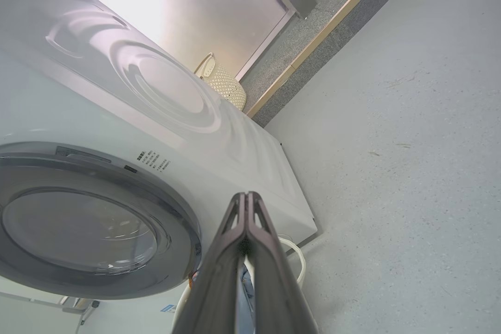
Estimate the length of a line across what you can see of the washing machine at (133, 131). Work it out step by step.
True size ≈ 70.1 cm
Edges: (133, 28), (133, 297)
Size in pixels = 297 − 28 = 269 px
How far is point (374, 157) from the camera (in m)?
0.609
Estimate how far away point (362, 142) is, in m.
0.665
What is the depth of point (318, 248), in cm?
60.3
